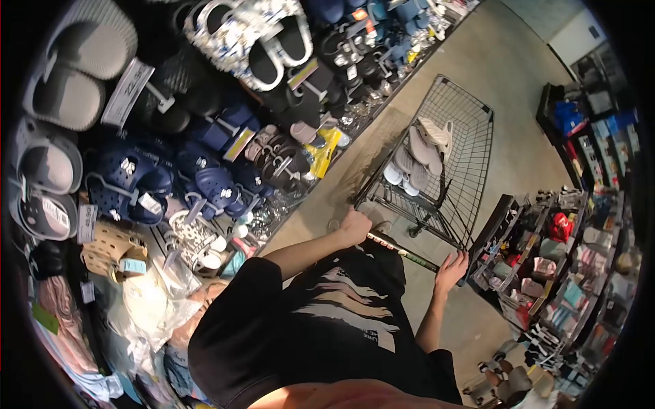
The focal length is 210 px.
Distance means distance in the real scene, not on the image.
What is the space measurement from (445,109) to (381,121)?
1.971ft

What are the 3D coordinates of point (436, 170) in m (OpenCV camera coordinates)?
(0.567, -0.150, 0.998)

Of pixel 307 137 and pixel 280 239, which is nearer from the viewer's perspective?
pixel 307 137

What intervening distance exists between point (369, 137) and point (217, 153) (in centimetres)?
113.2

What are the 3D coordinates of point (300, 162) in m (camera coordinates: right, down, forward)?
(-0.148, -0.185, 1.051)

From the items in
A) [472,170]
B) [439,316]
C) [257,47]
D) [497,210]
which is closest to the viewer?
[257,47]

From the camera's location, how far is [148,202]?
401 millimetres

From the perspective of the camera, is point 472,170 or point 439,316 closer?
point 439,316

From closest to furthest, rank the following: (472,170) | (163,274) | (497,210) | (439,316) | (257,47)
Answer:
(257,47), (439,316), (163,274), (472,170), (497,210)

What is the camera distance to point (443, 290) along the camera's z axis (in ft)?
1.75

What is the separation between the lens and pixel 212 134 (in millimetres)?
645

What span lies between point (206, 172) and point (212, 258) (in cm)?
38.3

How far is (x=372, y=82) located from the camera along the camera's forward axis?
100.0 centimetres

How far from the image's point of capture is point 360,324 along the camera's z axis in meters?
0.28

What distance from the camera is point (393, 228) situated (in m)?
1.49

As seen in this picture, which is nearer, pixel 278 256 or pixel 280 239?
pixel 278 256

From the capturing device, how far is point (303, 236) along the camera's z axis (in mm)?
1564

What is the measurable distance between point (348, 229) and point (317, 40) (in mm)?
616

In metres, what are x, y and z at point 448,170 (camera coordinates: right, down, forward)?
(0.709, -0.169, 1.097)

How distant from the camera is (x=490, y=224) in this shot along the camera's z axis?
1394 mm

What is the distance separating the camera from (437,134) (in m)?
0.90

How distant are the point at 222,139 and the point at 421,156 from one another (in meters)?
0.90

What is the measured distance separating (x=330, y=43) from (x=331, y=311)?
732 millimetres
